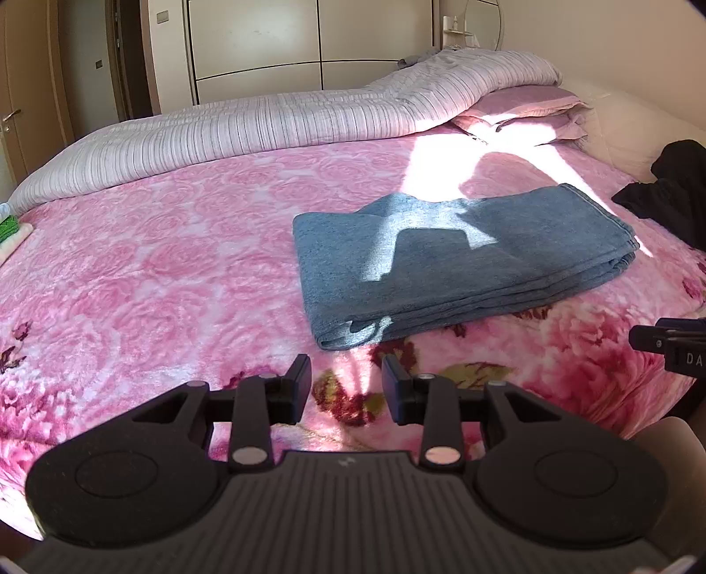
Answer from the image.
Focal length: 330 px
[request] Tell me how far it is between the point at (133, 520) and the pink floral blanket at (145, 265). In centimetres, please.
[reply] 44.8
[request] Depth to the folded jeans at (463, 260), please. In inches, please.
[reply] 13.8
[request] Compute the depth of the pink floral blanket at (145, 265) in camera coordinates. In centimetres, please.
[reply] 40.3
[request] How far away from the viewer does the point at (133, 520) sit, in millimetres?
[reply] 37
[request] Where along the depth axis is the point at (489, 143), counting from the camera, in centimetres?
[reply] 83.6
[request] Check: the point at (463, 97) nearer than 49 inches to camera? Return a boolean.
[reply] true
